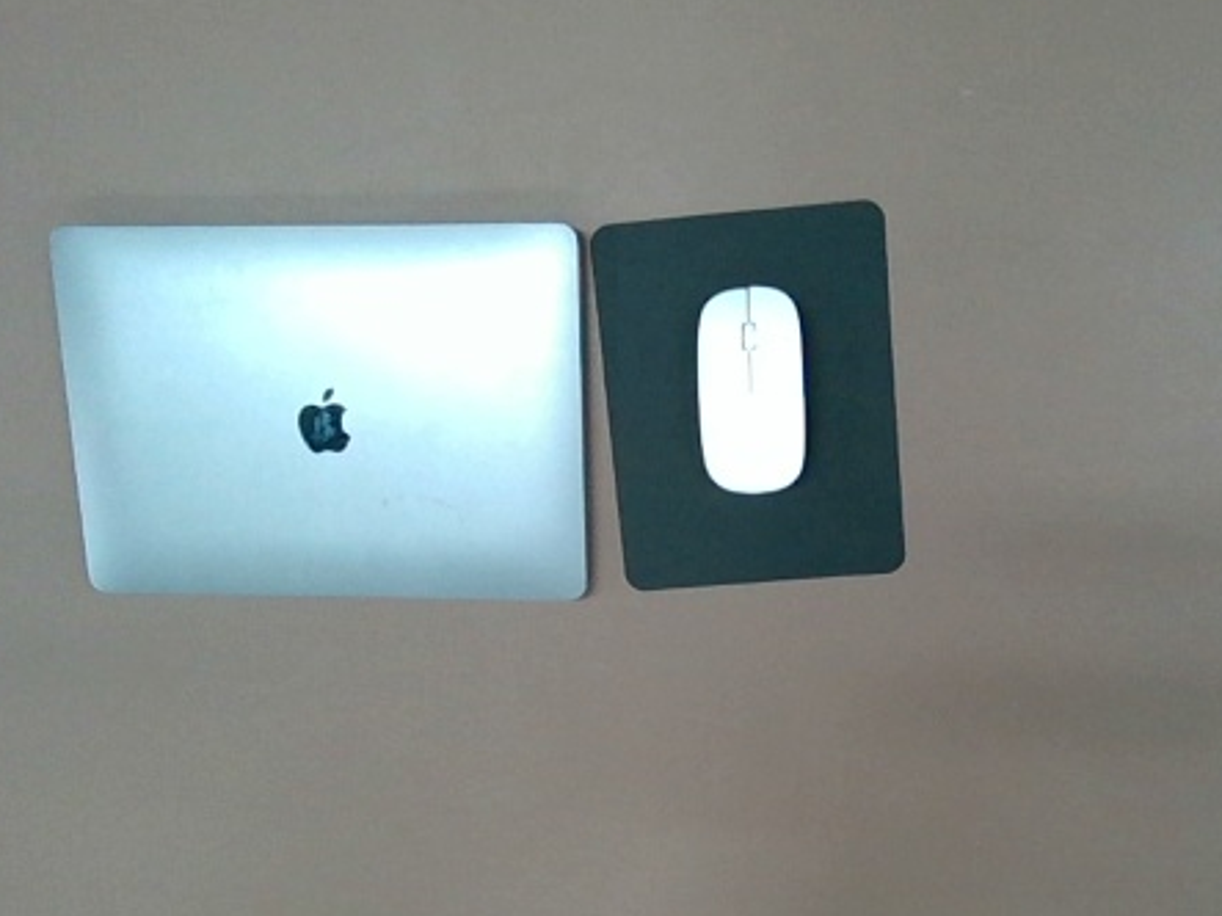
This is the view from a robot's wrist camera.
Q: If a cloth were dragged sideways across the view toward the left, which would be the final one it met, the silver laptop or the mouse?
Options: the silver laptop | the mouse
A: the silver laptop
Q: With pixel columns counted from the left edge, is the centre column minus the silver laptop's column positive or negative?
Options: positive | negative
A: positive
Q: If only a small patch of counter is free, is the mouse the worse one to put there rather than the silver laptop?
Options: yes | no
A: no
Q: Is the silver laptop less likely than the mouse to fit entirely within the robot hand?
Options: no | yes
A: yes
